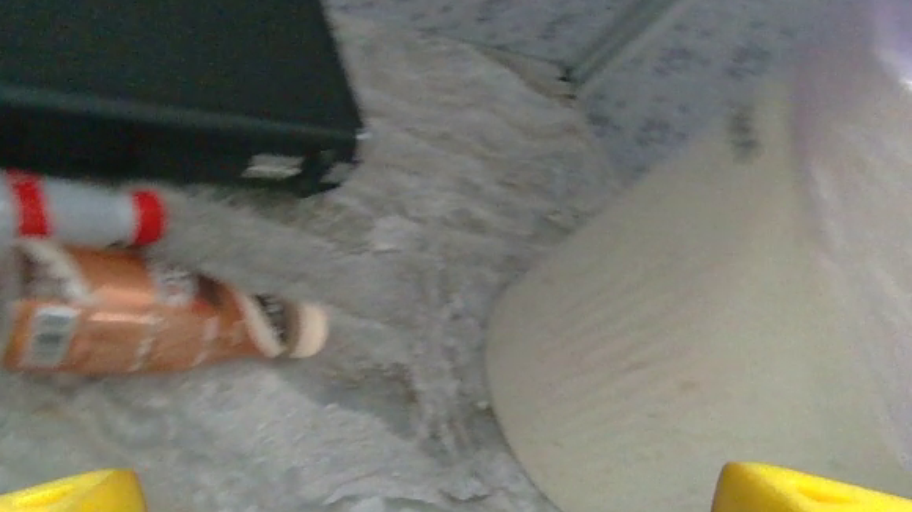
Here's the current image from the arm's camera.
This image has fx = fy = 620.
camera-frame move from the orange-brown bottle at (x=88, y=310) to the barcode at (x=54, y=324): 0.010 m to the left, 0.005 m down and 0.009 m back
Toward the barcode, the black case at (x=117, y=35) must move in the image in this vertical direction: down.
